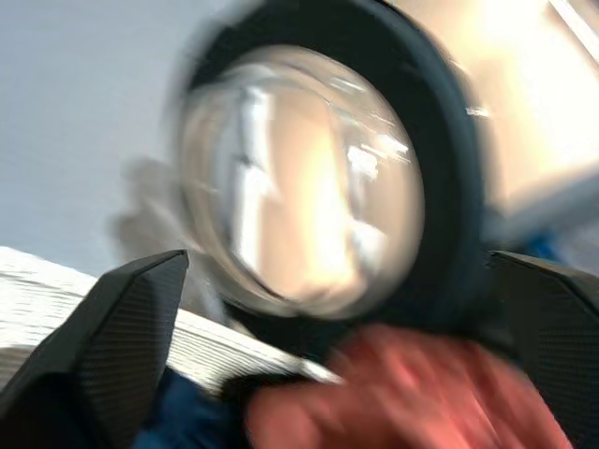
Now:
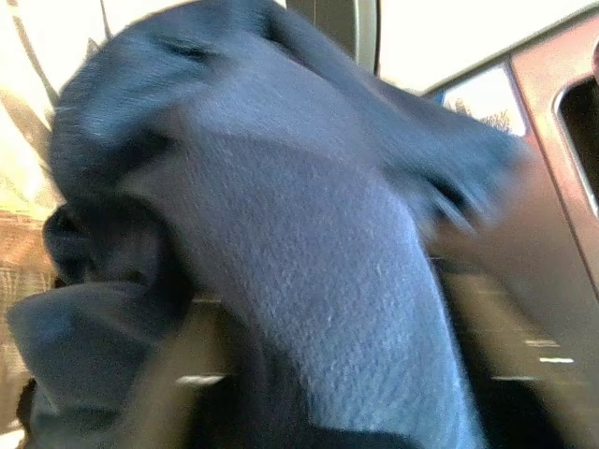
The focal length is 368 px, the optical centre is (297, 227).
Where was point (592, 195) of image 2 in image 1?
out of view
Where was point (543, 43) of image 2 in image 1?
out of view
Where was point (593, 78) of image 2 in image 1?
out of view
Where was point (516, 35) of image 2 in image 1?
out of view
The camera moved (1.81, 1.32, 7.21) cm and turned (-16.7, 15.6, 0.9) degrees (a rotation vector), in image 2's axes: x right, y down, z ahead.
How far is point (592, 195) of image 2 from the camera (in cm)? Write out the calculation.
In image 1: out of view, so can't triangulate
Estimated depth ~ 21.6 cm
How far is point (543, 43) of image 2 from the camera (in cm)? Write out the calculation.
In image 1: out of view, so can't triangulate
Estimated depth ~ 24.0 cm
